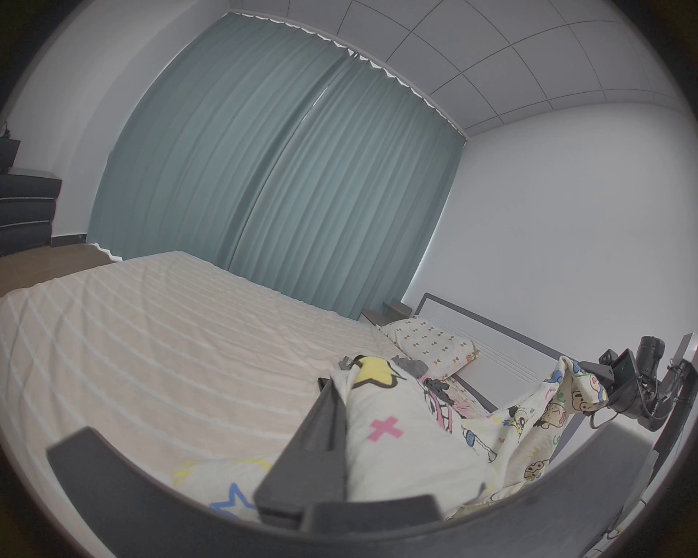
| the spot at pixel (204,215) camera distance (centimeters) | 123.3 |
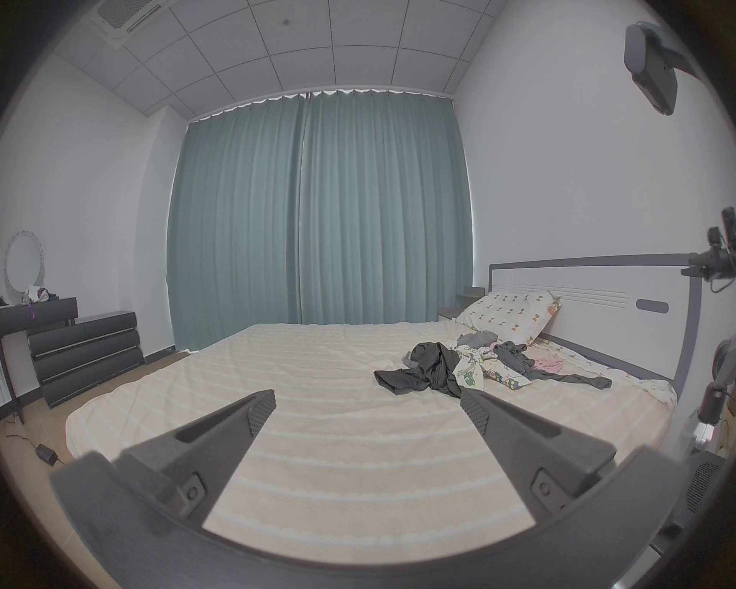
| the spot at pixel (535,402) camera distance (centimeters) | 42.2 |
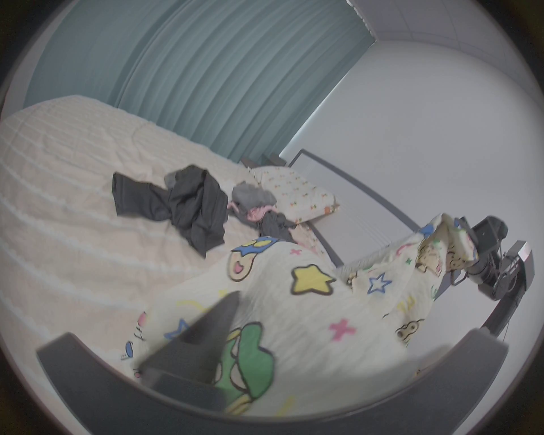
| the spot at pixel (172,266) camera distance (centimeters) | 23.6 |
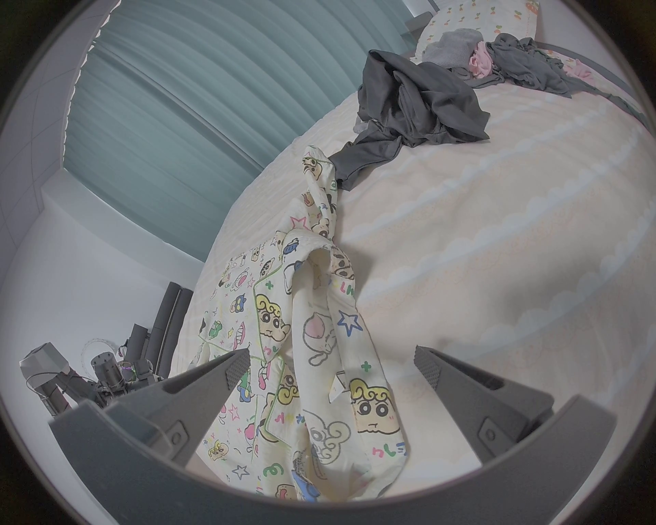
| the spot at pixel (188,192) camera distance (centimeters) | 141.0 |
